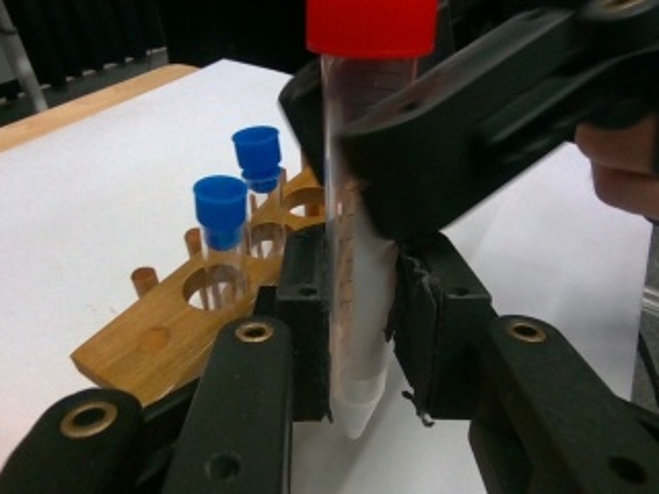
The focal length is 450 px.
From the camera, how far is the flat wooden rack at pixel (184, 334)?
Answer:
5.4 inches.
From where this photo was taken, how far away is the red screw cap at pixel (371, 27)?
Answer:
2.6 inches.
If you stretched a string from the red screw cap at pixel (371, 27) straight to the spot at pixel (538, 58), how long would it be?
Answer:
1.0 inches.
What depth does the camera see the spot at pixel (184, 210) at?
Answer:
13.0 inches.
